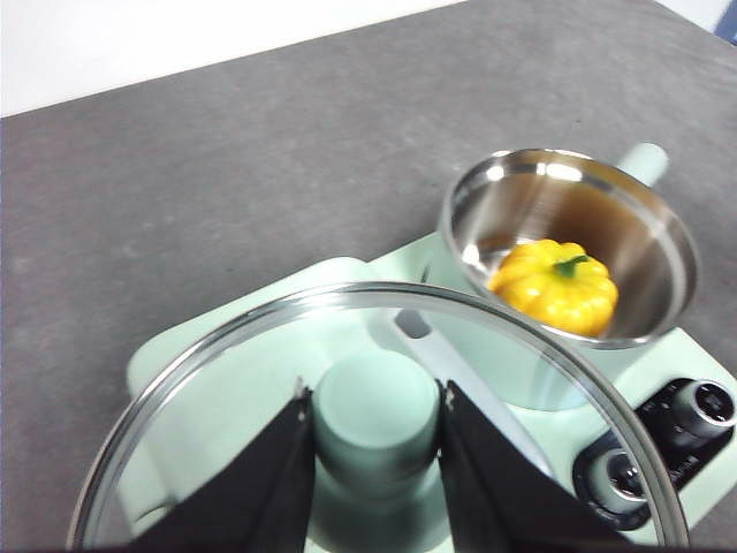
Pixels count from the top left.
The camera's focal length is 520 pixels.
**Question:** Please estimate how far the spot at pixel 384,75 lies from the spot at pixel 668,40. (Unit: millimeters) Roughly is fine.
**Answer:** The distance is about 453 mm.

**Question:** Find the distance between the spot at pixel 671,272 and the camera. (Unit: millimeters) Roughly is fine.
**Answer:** The depth is 330 mm.

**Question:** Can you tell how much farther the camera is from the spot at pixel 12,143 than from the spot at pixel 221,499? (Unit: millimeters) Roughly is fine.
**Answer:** Something like 431 mm.

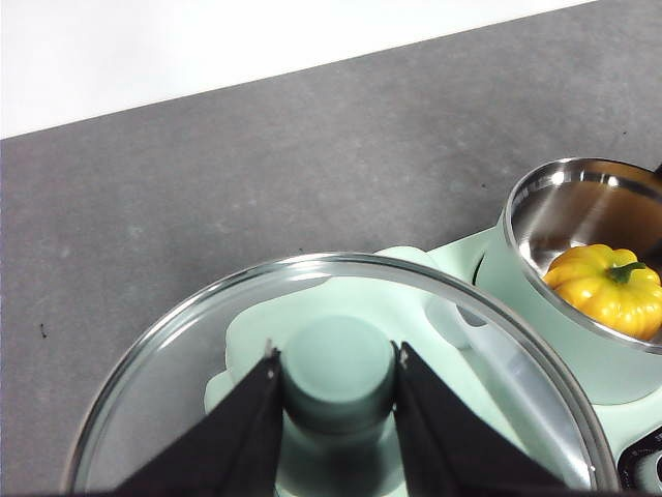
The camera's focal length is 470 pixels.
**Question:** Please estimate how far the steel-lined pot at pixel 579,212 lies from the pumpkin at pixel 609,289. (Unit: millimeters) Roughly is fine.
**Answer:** The distance is about 69 mm.

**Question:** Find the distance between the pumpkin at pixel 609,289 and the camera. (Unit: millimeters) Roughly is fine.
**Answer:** The depth is 322 mm.

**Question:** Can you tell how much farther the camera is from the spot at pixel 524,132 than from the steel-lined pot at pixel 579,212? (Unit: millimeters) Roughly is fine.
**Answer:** Something like 227 mm.

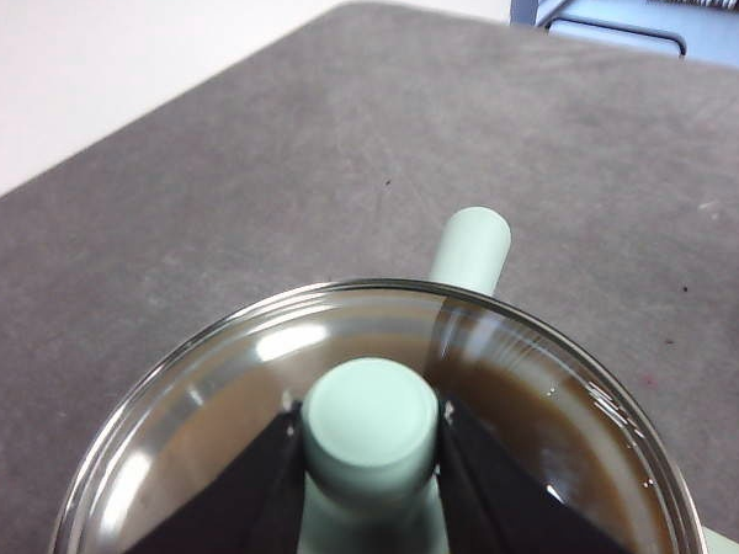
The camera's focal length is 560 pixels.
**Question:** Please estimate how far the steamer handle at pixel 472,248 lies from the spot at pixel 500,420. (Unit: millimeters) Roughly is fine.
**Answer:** The distance is about 93 mm.

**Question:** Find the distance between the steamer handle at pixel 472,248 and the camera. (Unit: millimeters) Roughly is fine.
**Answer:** The depth is 249 mm.

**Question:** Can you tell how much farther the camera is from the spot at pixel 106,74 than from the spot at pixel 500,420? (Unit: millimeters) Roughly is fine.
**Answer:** Something like 368 mm.

